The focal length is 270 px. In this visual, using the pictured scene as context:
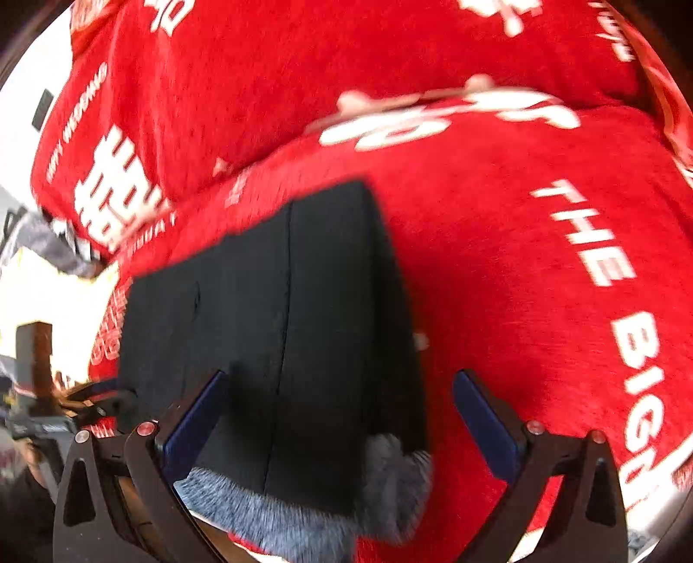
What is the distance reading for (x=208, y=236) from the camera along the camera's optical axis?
1.123 feet

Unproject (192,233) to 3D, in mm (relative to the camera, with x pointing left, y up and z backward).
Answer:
(250, 105, -392)

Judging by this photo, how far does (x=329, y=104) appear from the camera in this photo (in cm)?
31.4

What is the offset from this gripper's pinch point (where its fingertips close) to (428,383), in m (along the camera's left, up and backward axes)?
(-0.049, -0.014, -0.012)

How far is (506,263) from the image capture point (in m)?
0.153

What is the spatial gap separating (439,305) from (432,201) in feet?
0.318

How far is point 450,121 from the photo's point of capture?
0.885 feet

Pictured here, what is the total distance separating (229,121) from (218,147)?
0.059m

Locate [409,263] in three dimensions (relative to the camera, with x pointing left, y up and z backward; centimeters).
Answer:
(-4.8, 2.3, -18.4)

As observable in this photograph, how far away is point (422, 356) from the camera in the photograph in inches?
5.93

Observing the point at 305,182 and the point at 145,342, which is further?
the point at 305,182

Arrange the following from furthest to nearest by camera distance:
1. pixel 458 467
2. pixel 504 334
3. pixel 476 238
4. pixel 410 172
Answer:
pixel 410 172, pixel 476 238, pixel 504 334, pixel 458 467

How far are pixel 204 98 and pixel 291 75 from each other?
14.9 centimetres

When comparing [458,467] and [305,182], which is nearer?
[458,467]

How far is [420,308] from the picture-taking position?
0.539 ft

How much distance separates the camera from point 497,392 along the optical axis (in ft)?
0.403

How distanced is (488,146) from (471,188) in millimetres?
83

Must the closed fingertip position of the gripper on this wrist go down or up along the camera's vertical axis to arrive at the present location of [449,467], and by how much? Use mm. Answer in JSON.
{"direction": "down", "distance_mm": 57}

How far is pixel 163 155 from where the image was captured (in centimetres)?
38.3

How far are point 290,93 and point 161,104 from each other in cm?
25.7

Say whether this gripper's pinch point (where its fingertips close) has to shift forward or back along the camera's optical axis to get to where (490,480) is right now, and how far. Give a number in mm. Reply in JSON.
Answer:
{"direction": "back", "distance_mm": 28}

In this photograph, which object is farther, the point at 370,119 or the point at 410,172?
the point at 370,119

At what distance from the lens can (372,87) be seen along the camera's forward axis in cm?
28.8

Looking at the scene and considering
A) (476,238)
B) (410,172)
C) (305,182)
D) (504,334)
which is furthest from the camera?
(305,182)

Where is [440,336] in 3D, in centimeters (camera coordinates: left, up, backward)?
(-6.0, -2.4, -15.1)

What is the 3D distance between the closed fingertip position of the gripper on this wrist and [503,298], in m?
0.107

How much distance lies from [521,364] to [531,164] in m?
0.194
